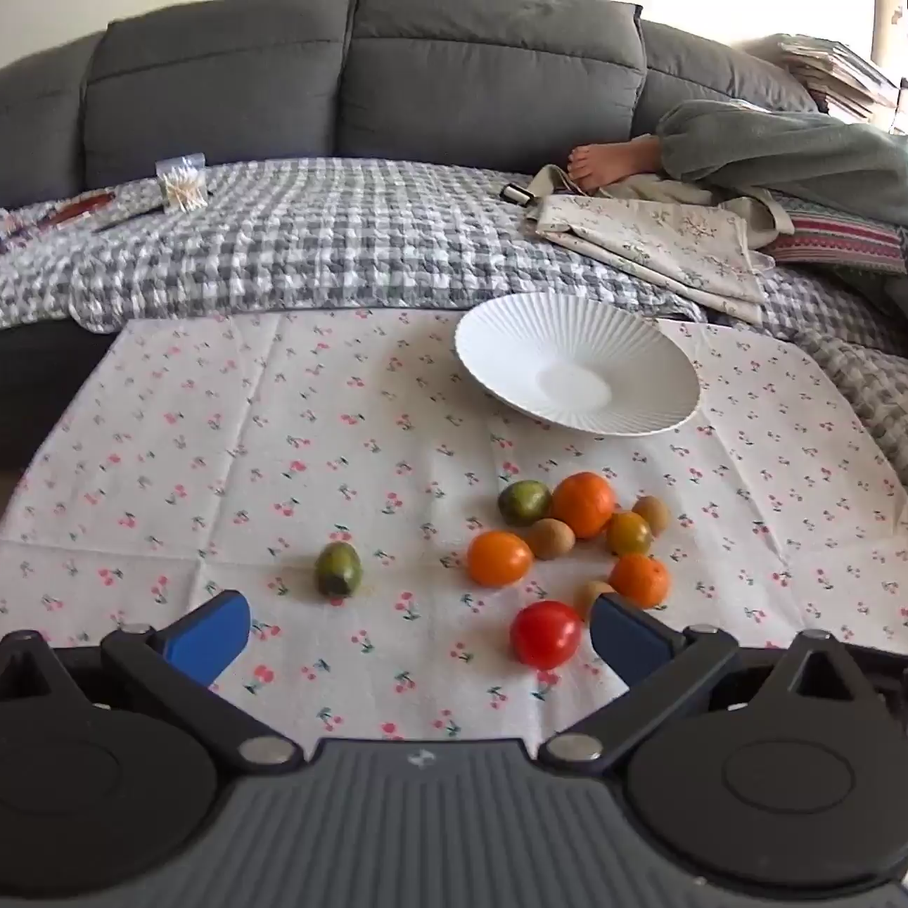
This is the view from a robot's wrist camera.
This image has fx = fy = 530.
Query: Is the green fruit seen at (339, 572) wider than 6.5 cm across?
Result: no
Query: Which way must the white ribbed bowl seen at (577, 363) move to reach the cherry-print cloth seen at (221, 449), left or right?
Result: left
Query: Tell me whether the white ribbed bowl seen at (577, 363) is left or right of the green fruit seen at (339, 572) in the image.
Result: right
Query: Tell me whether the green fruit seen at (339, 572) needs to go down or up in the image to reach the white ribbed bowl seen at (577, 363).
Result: up
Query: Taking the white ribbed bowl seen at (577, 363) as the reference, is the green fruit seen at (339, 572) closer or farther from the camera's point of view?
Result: closer
